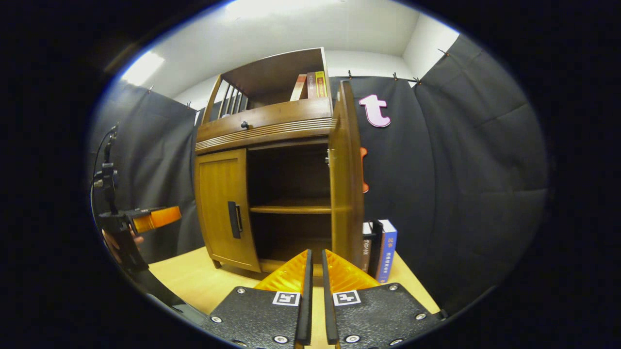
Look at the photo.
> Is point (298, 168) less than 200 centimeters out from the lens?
Yes.
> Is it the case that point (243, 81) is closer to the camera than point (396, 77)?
Yes.
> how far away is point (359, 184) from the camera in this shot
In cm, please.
14.5 centimeters.
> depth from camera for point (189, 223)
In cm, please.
101.3 centimeters.
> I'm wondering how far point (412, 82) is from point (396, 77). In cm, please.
15.6 centimeters.
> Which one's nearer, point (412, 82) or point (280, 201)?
Point (280, 201).
